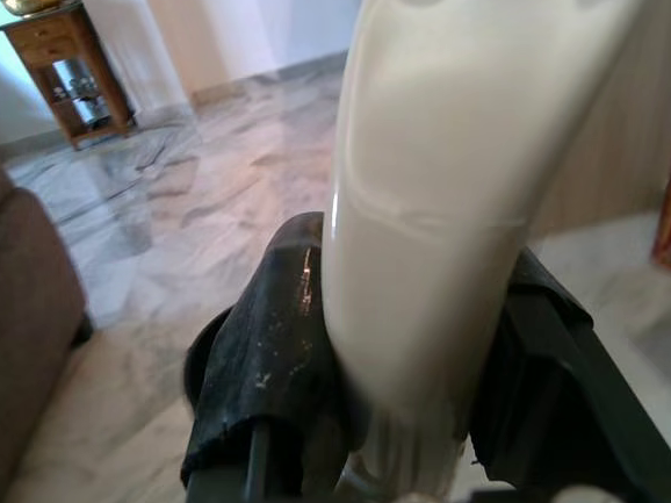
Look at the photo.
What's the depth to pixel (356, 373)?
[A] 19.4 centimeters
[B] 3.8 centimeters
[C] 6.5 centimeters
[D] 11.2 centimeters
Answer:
C
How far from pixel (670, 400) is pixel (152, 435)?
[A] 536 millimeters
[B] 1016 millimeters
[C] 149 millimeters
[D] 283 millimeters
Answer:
B
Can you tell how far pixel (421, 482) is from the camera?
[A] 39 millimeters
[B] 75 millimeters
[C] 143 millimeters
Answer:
B
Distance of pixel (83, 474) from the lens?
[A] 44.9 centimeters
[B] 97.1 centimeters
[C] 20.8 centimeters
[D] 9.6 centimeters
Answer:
B
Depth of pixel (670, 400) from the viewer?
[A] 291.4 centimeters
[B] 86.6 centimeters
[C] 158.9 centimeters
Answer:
B
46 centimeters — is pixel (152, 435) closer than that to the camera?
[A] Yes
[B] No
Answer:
B
